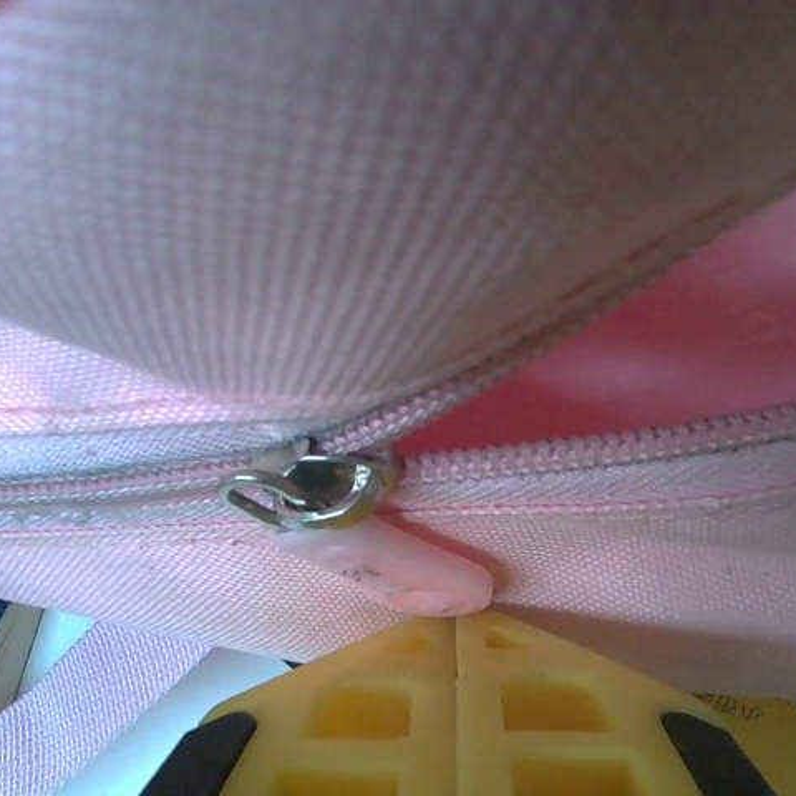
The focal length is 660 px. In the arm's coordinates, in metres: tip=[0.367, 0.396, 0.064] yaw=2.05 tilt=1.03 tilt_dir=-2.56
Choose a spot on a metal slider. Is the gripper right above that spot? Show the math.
Metal slider: pixel (302, 490)
Spot straight below the gripper: (456, 646)
Offset right in the picture ≈ -0.014 m
Offset up in the picture ≈ 0.013 m
Picture right, in the arm's axes = (cos(yaw), sin(yaw)) = (cos(2.05), sin(2.05)) = (-0.461, 0.887)
Picture up, in the arm's axes = (-sin(yaw), cos(yaw)) = (-0.887, -0.461)
Move = offset right * picture right + offset up * picture up = -0.014 * (-0.461, 0.887) + 0.013 * (-0.887, -0.461) = (-0.005, -0.018) m
New position = tip + move = (0.367, 0.396) + (-0.005, -0.018) = (0.362, 0.378) m
Length of the move = sqrt((-0.005)^2 + (-0.018)^2) = 0.019 m
Lined up (within 0.02 m)? 0.019 < 0.02, so yes
